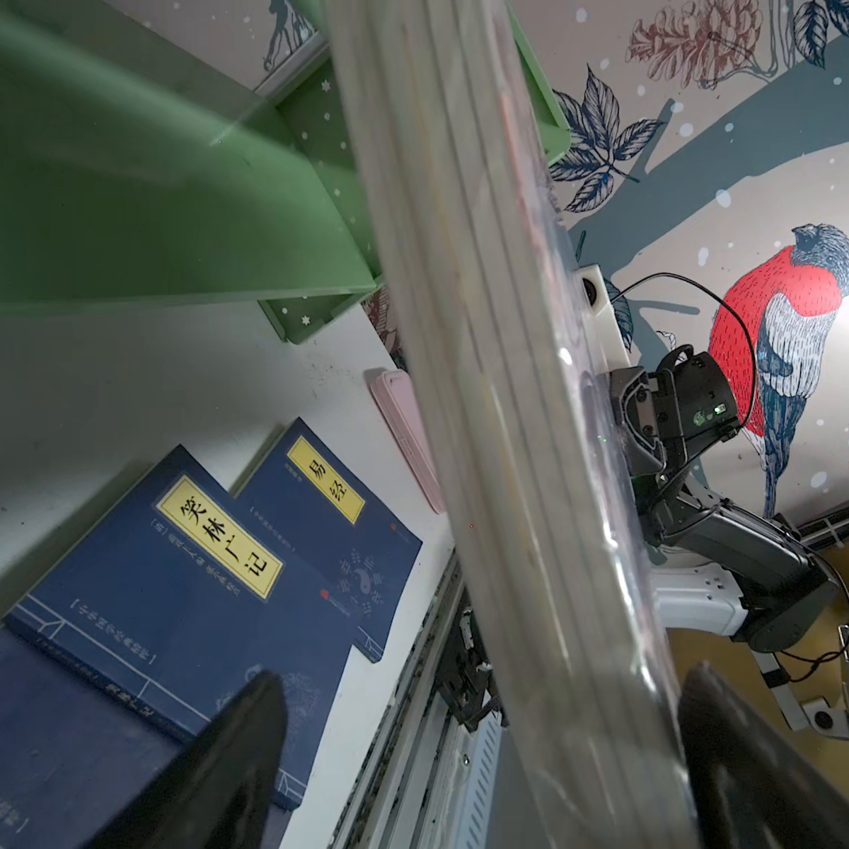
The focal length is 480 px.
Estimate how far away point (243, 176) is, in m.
0.357
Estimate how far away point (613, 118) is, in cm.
69.1
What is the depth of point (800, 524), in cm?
79.2
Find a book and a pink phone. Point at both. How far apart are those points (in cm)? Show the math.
Book: at (303, 499), depth ≈ 42.5 cm
Pink phone: at (392, 387), depth ≈ 66.7 cm
Offset across the image ≈ 11.2 cm
Depth offset = 66.7 − 42.5 = 24.2 cm
Straight-line distance = √(offset across the image² + depth offset²) = √(11.2² + 24.2²) = 26.7 cm
